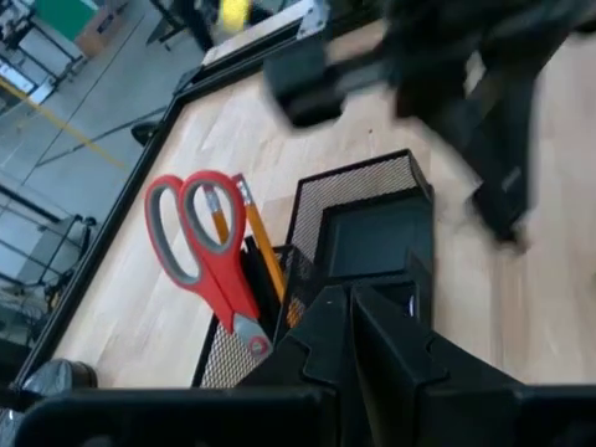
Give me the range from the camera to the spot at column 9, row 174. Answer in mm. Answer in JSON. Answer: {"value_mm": 3599}
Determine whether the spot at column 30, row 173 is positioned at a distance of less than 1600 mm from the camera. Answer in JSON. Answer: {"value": false}
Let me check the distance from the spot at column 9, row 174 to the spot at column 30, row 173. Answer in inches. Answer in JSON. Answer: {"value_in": 13.7}
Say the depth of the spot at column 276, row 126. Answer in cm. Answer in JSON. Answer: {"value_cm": 53.1}
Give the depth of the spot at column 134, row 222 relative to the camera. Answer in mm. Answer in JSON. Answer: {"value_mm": 612}
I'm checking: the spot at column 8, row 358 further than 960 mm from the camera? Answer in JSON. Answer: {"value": true}
